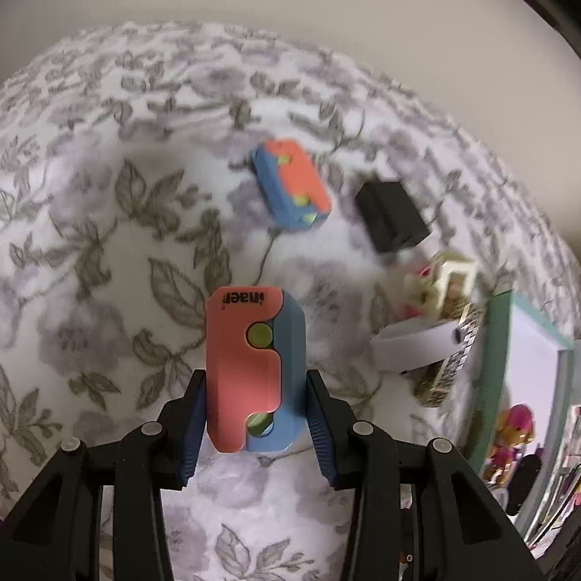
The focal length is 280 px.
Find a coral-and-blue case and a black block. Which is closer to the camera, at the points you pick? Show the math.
Coral-and-blue case: pixel (255, 371), depth ≈ 10.4 cm
Black block: pixel (391, 217), depth ≈ 16.5 cm
Compare the depths: 10.4 < 16.5
Closer to the camera: coral-and-blue case
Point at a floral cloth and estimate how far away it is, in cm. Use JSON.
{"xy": [76, 268], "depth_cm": 16.5}
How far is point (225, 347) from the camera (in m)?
0.11
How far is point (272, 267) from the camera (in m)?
0.18
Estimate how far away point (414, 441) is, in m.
0.16
